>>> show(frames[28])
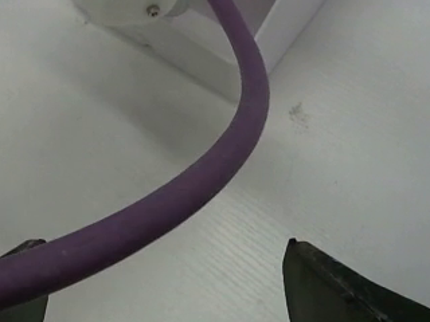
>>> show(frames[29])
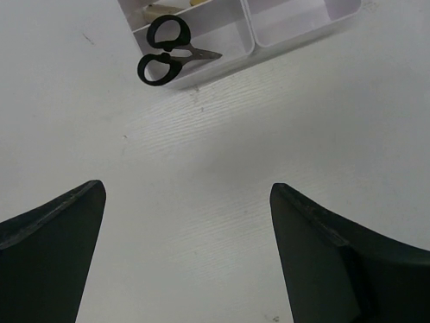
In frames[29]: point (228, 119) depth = 15 in
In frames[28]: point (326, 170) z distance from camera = 15 in
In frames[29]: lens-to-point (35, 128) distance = 15 in
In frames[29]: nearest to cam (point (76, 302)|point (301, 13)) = Point (76, 302)
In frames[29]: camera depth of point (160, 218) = 15 in
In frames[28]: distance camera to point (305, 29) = 16 in
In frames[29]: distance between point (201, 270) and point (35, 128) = 10 in
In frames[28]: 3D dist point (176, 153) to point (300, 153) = 4 in
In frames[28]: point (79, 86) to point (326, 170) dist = 8 in
